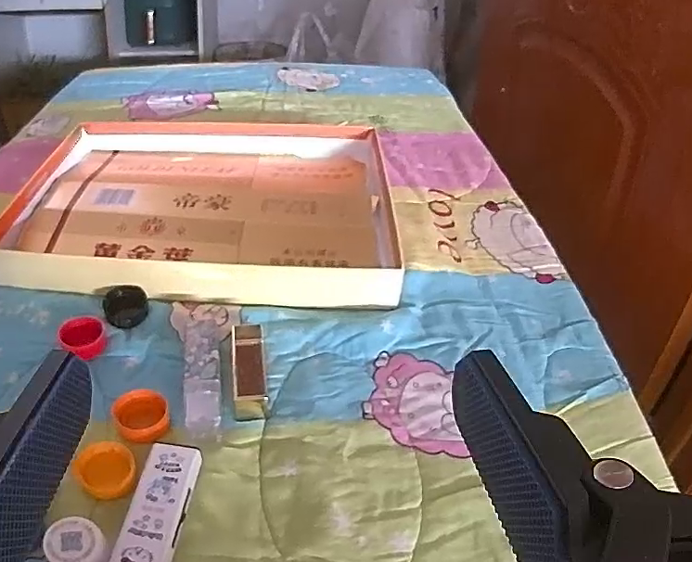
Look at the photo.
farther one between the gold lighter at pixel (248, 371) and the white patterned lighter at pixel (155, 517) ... The gold lighter
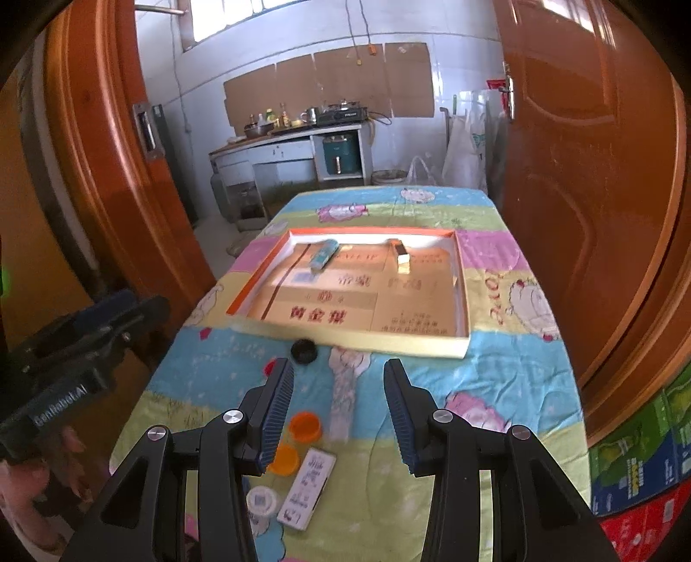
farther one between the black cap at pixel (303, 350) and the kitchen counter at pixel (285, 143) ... The kitchen counter
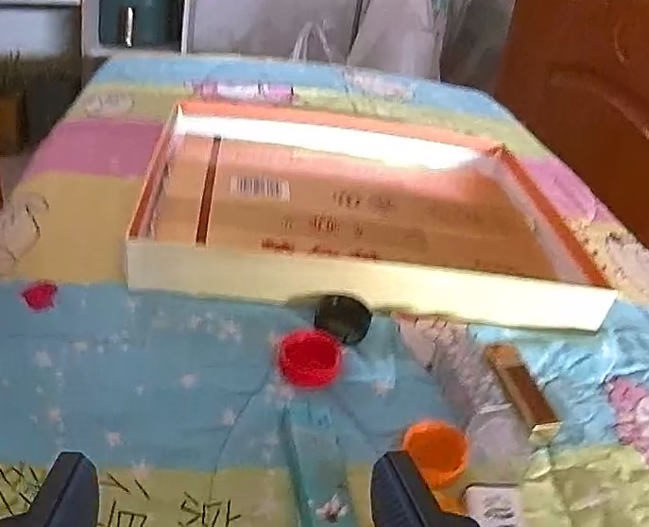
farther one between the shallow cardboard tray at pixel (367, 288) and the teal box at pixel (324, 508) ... The shallow cardboard tray
